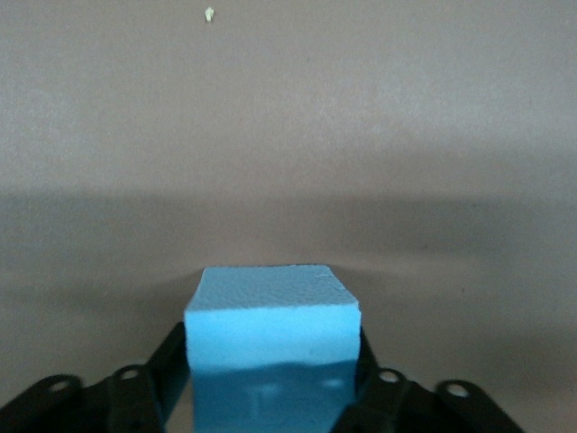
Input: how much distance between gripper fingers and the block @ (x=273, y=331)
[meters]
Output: 0.049 m.
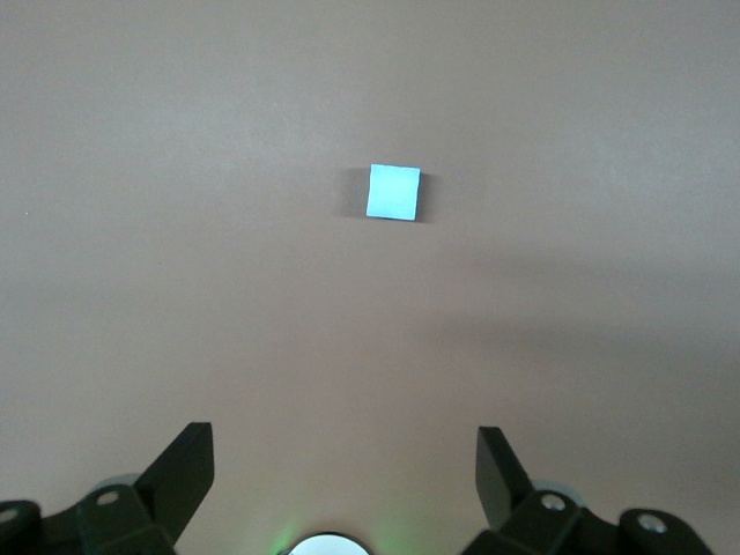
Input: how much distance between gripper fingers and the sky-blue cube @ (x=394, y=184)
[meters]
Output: 0.415 m.
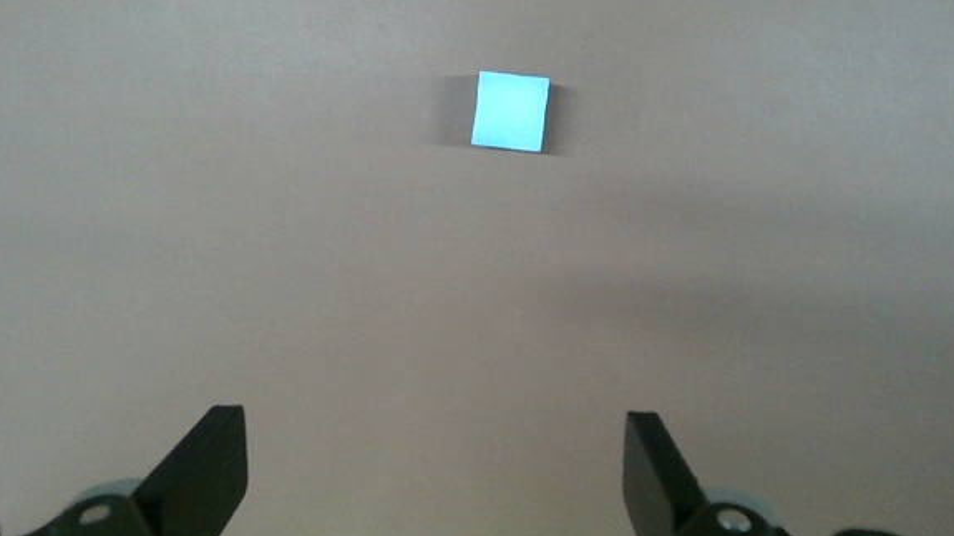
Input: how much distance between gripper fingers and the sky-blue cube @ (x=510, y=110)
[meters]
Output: 0.402 m.
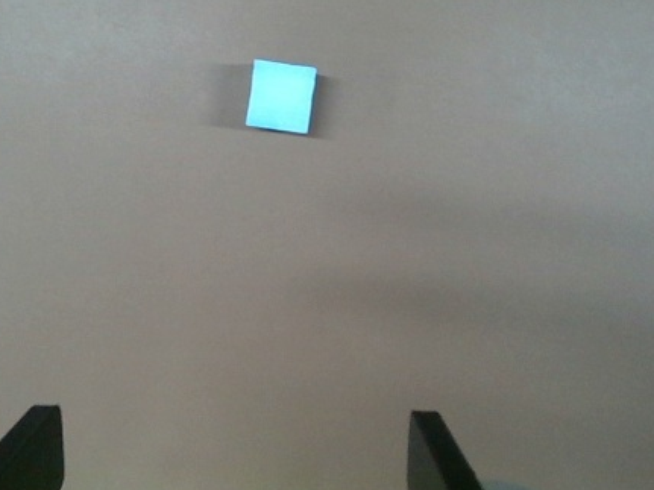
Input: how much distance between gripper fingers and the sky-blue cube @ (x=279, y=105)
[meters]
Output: 0.425 m.
